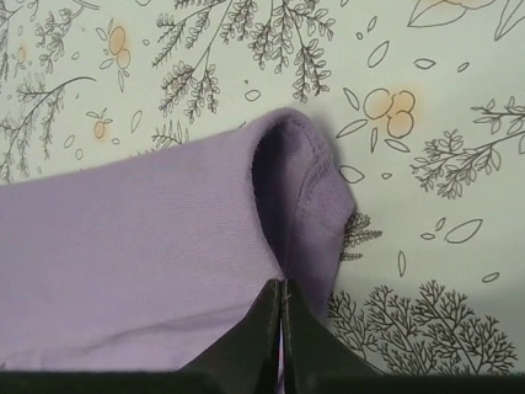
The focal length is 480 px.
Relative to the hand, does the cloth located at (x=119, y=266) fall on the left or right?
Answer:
left
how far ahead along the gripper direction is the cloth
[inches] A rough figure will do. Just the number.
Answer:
2
